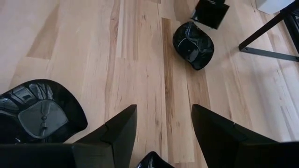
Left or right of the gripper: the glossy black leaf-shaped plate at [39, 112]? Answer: left
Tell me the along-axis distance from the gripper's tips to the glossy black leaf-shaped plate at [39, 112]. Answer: 0.074 m
